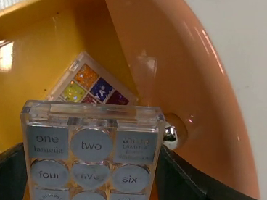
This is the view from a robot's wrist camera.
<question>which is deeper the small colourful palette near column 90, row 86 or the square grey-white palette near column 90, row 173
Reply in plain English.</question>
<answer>Checking the small colourful palette near column 90, row 86 against the square grey-white palette near column 90, row 173, the farther from the camera turns out to be the small colourful palette.</answer>
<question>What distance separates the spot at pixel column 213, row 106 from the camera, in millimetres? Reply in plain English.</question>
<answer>From the lens, the spot at pixel column 213, row 106 is about 139 millimeters away.</answer>
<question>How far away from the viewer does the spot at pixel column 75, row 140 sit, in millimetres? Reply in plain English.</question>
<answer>Relative to the camera, the spot at pixel column 75, row 140 sits at a depth of 125 millimeters.</answer>
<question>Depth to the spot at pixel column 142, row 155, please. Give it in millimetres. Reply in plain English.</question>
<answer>Measured from the camera, the spot at pixel column 142, row 155 is 132 millimeters away.</answer>
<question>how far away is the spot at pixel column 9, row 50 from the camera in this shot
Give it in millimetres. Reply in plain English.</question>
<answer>Looking through the camera, the spot at pixel column 9, row 50 is about 231 millimeters away.</answer>
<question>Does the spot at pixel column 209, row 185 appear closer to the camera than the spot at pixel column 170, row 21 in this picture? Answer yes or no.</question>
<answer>yes</answer>
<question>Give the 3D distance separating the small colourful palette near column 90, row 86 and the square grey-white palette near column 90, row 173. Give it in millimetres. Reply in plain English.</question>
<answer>Measured point to point, the small colourful palette near column 90, row 86 and the square grey-white palette near column 90, row 173 are 131 millimeters apart.</answer>
